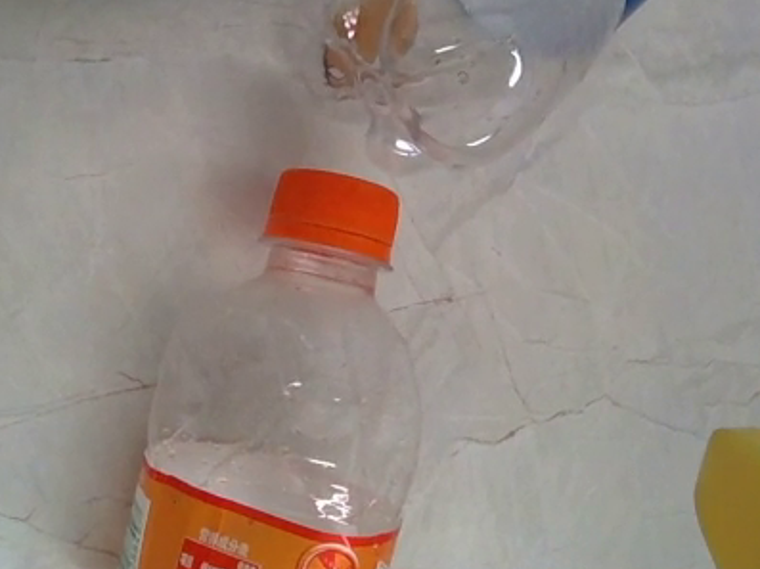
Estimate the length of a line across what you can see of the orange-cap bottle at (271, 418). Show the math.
True span ~ 5.8 cm
Endpoints: (155, 393), (415, 450)
Span in the image = sqrt((415 - 155)**2 + (450 - 393)**2) = 266 px
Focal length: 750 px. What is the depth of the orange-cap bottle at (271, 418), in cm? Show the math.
Distance from the camera = focal length * true span / span in the image = 750 * 5.8 / 266 = 16.4 cm
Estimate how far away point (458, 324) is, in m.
0.233
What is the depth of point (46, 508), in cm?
17.5
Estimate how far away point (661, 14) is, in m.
0.274
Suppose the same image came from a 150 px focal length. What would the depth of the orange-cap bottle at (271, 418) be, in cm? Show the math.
Distance from the camera = focal length * true span / span in the image = 150 * 5.8 / 266 = 3.3 cm
